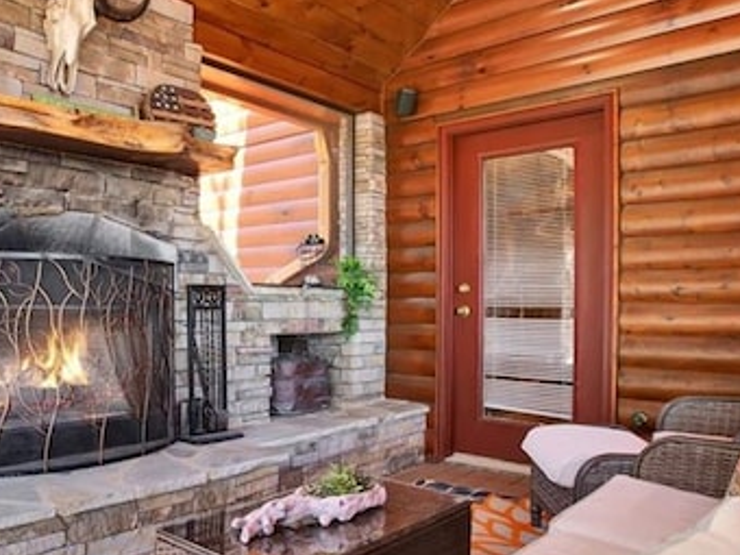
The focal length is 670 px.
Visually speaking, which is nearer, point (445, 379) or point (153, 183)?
point (153, 183)

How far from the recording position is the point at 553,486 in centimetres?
295

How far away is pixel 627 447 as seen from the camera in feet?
10.0

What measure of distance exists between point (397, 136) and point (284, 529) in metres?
3.39

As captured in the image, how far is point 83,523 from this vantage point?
2.16m

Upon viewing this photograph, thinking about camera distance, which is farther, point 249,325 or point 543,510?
point 249,325

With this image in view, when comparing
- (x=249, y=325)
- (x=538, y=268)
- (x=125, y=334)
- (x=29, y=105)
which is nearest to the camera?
(x=29, y=105)

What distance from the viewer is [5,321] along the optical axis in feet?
7.80

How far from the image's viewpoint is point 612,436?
317cm

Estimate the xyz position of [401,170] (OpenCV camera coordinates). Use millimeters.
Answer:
(180, -721, 4726)

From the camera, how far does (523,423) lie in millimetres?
4322

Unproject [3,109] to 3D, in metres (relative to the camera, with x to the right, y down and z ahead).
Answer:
(-1.32, -0.61, 2.24)

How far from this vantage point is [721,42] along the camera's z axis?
3.78 meters

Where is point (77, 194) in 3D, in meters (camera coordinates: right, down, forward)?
(-1.28, -0.36, 2.75)

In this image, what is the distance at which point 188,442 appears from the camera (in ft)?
9.88

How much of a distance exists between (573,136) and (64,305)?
10.1 ft

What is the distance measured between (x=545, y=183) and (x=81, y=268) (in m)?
2.84

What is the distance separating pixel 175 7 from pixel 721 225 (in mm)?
2929

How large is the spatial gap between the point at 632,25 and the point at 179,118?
2509 mm

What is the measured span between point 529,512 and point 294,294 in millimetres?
1707

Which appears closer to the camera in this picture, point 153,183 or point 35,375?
point 35,375

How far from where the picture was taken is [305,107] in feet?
14.4

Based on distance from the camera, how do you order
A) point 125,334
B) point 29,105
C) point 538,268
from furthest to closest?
point 538,268 → point 125,334 → point 29,105
